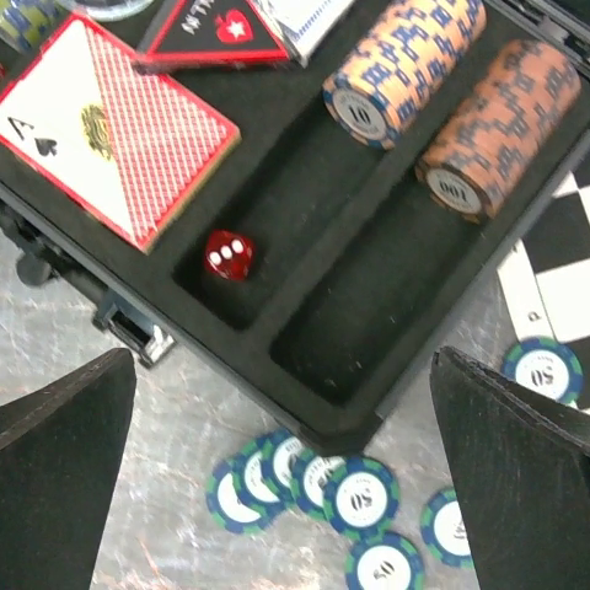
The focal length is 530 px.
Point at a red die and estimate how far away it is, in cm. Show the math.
Pixel: (230, 248)
Opposite edges: (205, 249), (251, 261)
Size in pixels = √((251 - 205)² + (261 - 249)²) = 48 px
Real size ≈ 2.1 cm
Depth = focal length × real size / size in pixels = 530 × 2.1 / 48 = 23.2 cm
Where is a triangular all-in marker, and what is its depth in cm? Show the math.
Pixel: (204, 31)
Opposite edges: (145, 36), (272, 29)
Size in pixels = √((272 - 145)² + (36 - 29)²) = 127 px
Real size ≈ 5.2 cm
Depth = focal length × real size / size in pixels = 530 × 5.2 / 127 = 21.7 cm
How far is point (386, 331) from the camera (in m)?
0.242
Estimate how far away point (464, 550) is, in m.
0.267
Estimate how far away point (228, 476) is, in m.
0.275
